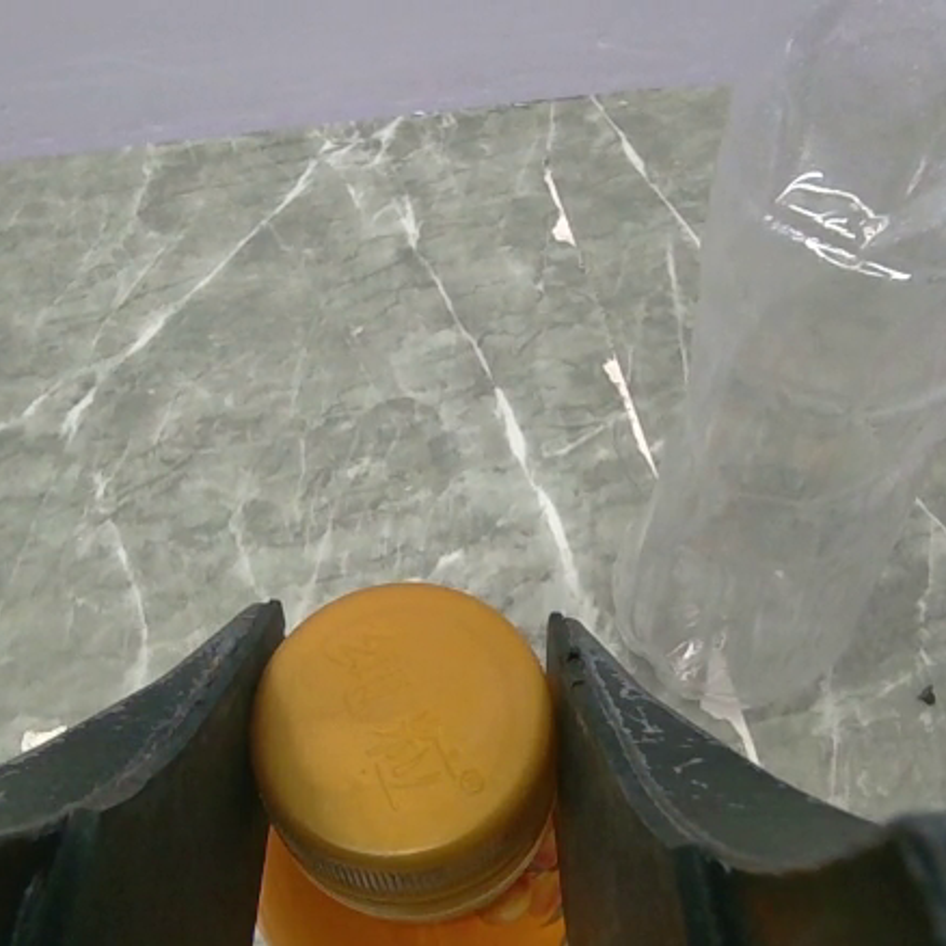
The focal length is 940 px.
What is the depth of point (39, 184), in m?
0.383
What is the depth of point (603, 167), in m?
0.381
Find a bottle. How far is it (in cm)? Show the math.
Pixel: (402, 707)
Edge pixels: (272, 823), (552, 804)
Size in pixels = sqrt((552 - 272)^2 + (823 - 804)^2) = 281 px
Physical size: about 3.4 cm
Depth = focal length * physical size / size in pixels = 940 * 3.4 / 281 = 11.4 cm
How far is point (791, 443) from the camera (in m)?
0.161
